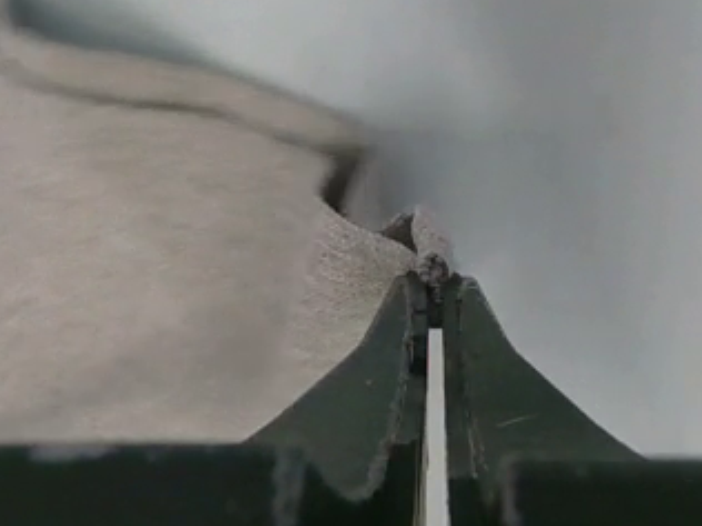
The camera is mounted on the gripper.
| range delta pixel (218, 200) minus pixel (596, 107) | 5cm. |
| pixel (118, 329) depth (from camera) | 25cm. |
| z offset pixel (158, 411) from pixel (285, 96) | 5cm. |
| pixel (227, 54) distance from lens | 21cm. |
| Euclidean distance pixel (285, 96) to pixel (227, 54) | 2cm. |
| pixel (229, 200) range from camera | 22cm. |
